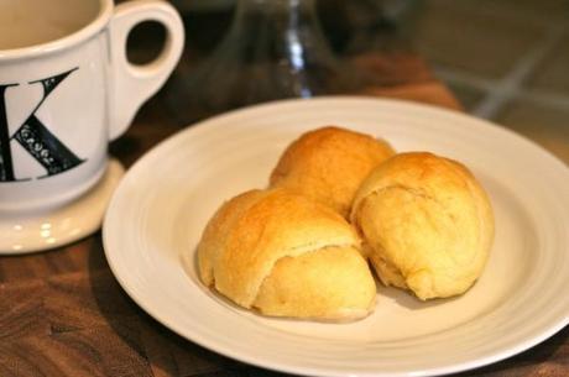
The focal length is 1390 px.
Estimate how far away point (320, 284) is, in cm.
54.9
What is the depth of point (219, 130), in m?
0.671
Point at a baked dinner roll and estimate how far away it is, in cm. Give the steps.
Location: (286, 257)
Opposite edges: (204, 230), (375, 289)
Size in pixels = sqrt((375 - 204)^2 + (289 - 230)^2) = 181 px
Real size ≈ 7.2 cm
Depth = focal length * real size / size in pixels = 1390 * 7.2 / 181 = 55.3 cm
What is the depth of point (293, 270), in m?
0.551
